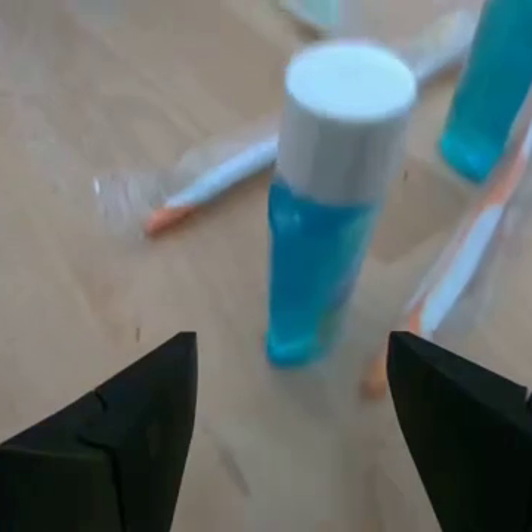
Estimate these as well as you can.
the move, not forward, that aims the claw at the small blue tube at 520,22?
73 mm right, 75 mm up
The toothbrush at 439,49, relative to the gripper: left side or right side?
Right
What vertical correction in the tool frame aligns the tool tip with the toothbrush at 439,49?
75 mm up
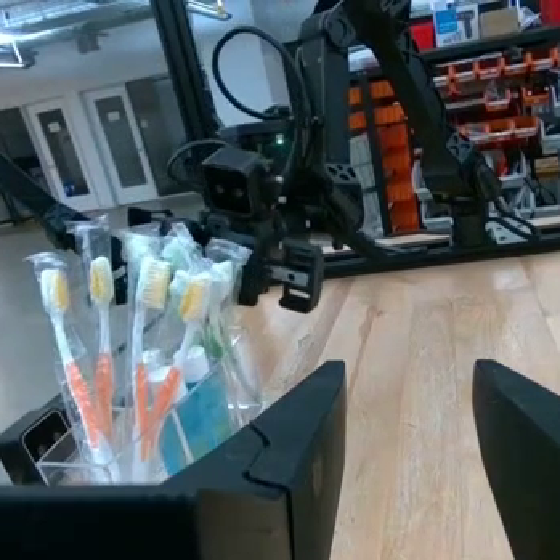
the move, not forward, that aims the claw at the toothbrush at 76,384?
188 mm left, 113 mm down
